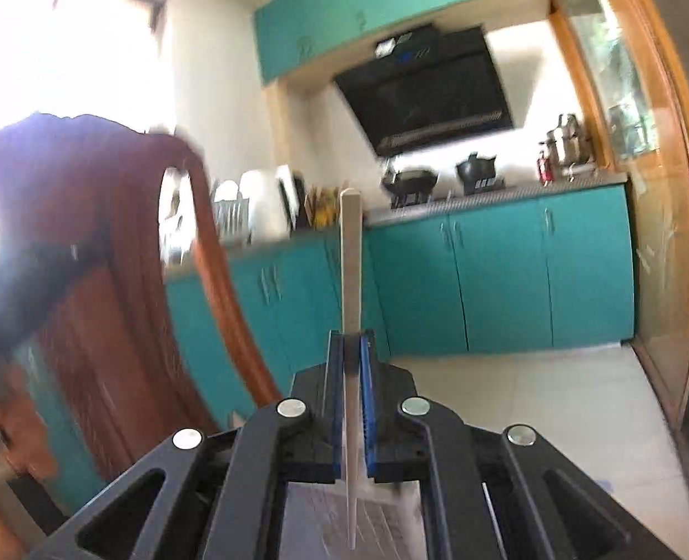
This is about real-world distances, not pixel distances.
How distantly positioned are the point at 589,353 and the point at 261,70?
247.4cm

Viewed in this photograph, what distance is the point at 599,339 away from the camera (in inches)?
48.75

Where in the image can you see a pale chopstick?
(351,249)

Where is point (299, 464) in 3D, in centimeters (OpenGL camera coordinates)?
(-1.0, -4.0, -6.6)

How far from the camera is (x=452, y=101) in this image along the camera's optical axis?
162.4 cm

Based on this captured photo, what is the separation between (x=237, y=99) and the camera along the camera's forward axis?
1714mm

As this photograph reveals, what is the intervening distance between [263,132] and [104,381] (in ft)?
6.208

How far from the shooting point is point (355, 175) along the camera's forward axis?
219.2 cm

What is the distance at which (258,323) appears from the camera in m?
1.053

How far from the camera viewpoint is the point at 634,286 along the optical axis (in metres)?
1.108

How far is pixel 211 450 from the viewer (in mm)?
69

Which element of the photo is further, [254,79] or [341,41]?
[254,79]

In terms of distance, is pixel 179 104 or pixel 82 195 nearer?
pixel 82 195

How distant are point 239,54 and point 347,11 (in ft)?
2.365

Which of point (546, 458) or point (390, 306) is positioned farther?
point (390, 306)

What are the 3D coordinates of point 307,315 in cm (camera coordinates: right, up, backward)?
(-13.5, -13.1, -125.8)

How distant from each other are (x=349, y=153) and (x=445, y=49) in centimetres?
97.1

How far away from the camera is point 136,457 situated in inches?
11.34
